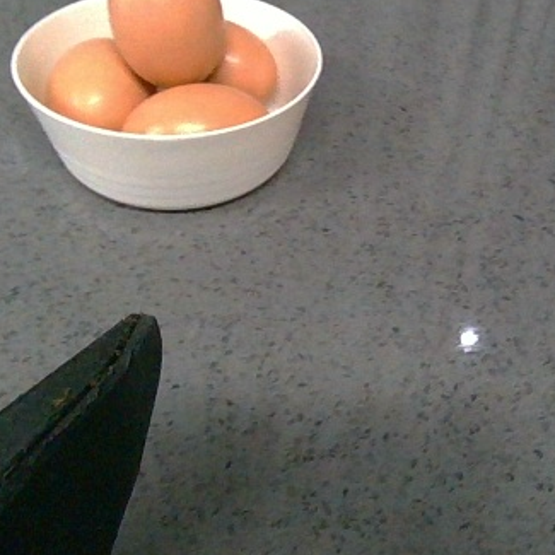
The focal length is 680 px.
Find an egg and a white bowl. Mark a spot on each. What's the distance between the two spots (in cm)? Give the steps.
Egg: pixel (166, 14), depth ≈ 24.7 cm
White bowl: pixel (204, 168), depth ≈ 24.5 cm
Difference in the image plane ≈ 5.8 cm
Depth difference = 24.7 − 24.5 = 0.2 cm
Straight-line distance = √(difference in the image plane² + depth difference²) = √(5.8² + 0.2²) = 5.8 cm
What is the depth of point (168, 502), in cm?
18.3
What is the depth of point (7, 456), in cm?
6.8
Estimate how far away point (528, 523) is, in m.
0.191
